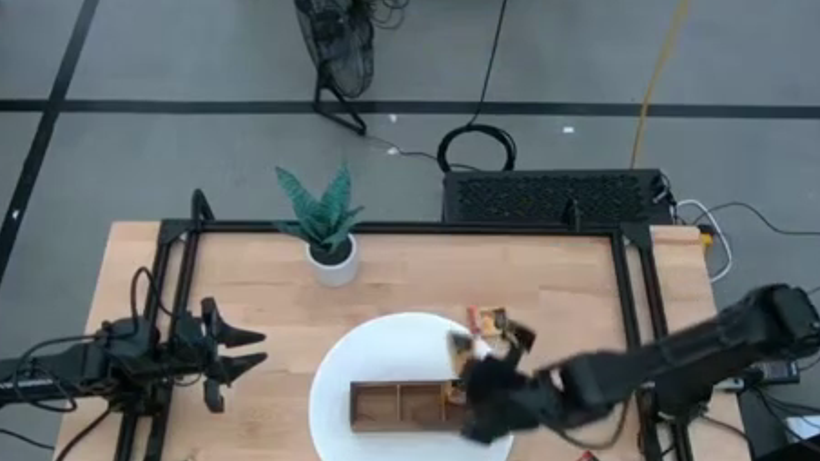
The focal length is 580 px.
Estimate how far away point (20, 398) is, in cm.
91.3
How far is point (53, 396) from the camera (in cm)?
92.0
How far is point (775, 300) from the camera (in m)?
0.682
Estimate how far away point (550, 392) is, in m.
0.703
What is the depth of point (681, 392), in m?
0.884
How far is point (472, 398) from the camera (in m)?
0.758
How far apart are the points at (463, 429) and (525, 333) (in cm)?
16.2
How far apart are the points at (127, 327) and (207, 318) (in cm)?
13.8
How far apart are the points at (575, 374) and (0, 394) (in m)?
0.859
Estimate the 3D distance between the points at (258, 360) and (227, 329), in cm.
6.8
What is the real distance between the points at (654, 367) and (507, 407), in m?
0.174
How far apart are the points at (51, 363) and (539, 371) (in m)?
0.702
